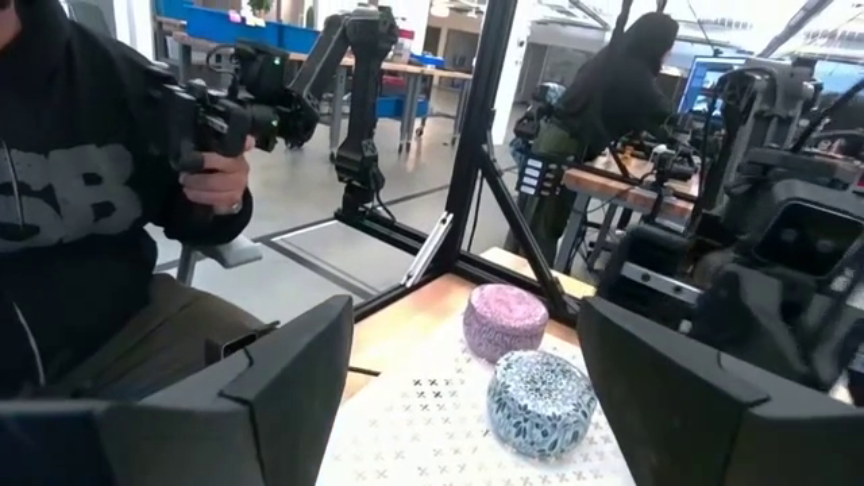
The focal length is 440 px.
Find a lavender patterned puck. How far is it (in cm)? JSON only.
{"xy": [505, 319], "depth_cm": 31.5}
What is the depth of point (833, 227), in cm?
25.1
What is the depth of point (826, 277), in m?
0.252
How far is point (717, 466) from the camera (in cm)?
6.3
